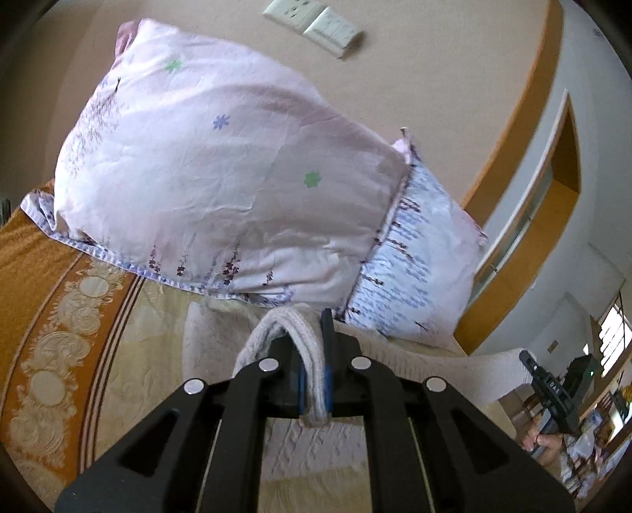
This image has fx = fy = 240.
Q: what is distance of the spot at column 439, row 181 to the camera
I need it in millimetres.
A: approx. 542 millimetres
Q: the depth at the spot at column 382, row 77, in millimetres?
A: approx. 392 millimetres
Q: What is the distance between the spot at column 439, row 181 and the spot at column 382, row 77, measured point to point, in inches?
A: approx. 11.6 inches
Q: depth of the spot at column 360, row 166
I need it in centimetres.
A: approx. 35.4 centimetres
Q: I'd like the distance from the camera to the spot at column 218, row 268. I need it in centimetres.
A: approx. 29.7 centimetres
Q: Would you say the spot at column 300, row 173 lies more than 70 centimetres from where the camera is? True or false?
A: false
